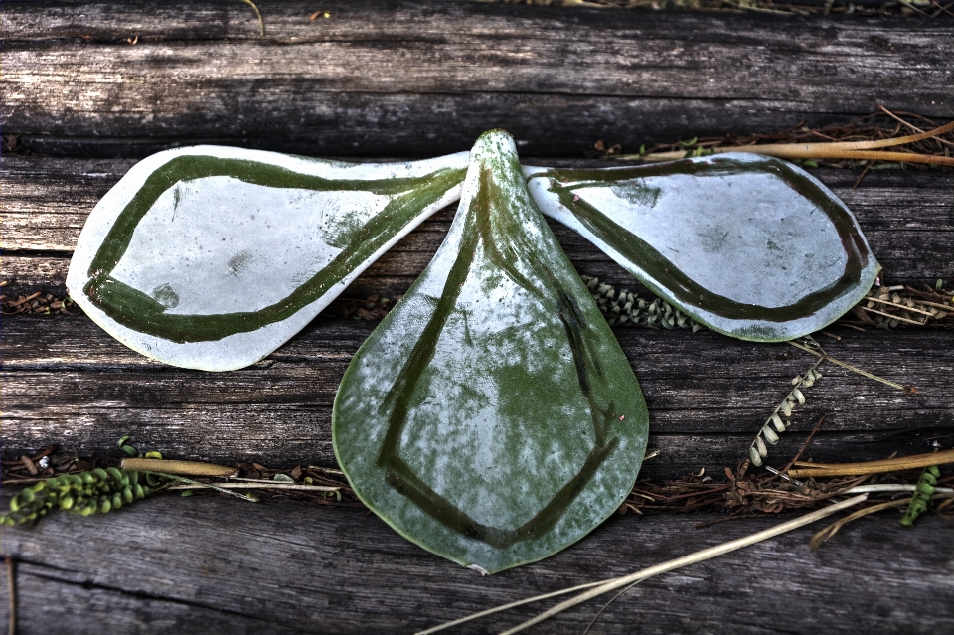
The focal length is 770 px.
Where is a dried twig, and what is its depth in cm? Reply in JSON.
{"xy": [178, 467], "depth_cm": 22.9}
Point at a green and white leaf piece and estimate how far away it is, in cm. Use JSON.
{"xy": [491, 391], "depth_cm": 23.0}
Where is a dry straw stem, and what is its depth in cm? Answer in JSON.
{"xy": [262, 487], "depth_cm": 22.9}
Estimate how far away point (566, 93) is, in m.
0.283
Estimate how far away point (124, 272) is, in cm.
24.0
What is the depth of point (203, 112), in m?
0.276
